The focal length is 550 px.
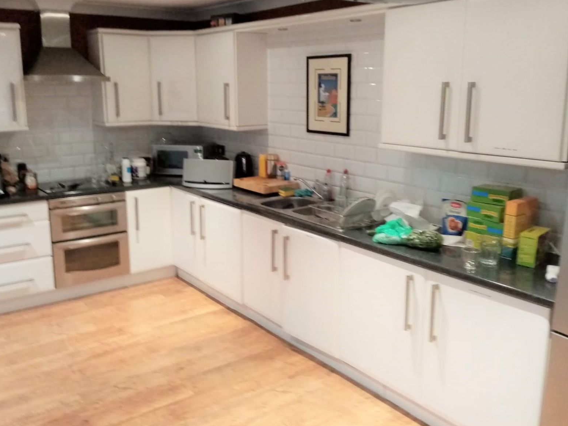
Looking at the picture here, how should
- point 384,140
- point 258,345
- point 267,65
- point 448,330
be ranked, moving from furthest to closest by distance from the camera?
point 267,65, point 258,345, point 384,140, point 448,330

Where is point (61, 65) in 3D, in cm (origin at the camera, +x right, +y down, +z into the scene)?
(-172, -114, 417)

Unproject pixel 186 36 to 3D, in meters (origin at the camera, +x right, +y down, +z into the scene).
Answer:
(-0.83, -1.49, 4.59)

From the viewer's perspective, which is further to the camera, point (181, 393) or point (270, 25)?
point (270, 25)

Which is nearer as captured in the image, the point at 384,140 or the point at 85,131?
the point at 384,140

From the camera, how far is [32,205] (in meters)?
4.01

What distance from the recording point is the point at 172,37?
4.59m

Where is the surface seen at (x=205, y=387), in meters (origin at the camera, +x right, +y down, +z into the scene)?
(-0.45, 0.99, 3.11)

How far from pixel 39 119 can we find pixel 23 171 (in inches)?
19.0

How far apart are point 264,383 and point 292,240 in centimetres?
86

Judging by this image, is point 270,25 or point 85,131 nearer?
point 270,25

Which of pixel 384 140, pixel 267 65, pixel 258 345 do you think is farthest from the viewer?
pixel 267 65

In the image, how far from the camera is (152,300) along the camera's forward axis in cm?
436

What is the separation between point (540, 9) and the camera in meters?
2.25

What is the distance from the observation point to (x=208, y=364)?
336 centimetres

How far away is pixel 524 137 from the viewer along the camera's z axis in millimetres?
2385

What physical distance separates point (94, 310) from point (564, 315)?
3.28m

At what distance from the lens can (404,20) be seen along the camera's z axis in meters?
2.79

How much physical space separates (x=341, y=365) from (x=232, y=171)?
1829 mm

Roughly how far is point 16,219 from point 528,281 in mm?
3413

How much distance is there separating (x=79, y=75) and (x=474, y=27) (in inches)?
117

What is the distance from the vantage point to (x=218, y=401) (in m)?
2.97

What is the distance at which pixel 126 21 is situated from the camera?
4.79m
